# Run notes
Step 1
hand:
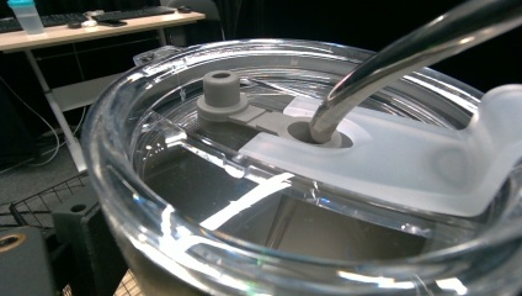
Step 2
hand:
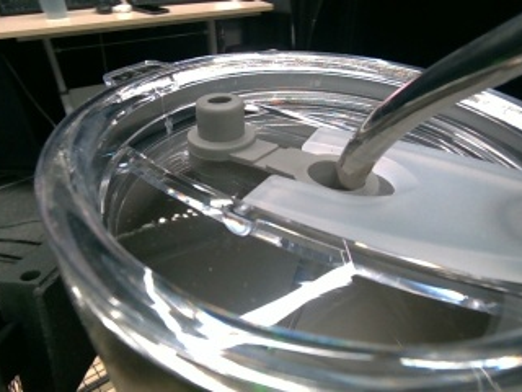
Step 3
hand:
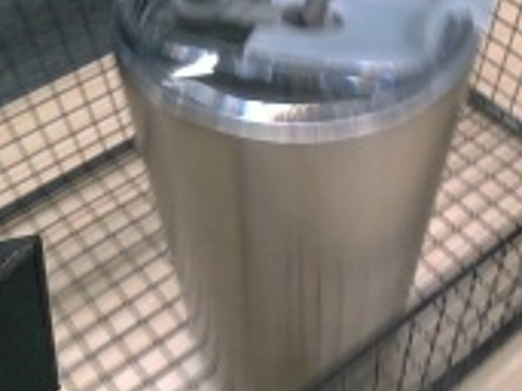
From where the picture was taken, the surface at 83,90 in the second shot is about 1.69m away.
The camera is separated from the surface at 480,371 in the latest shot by 0.28m.
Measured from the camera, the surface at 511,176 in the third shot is 0.35m away.
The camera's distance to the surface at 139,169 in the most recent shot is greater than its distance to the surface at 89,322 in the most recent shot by 0.06m.
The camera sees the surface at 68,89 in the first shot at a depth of 1.63m.
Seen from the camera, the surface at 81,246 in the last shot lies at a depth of 0.35m.
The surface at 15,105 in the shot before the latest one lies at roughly 1.45m from the camera.
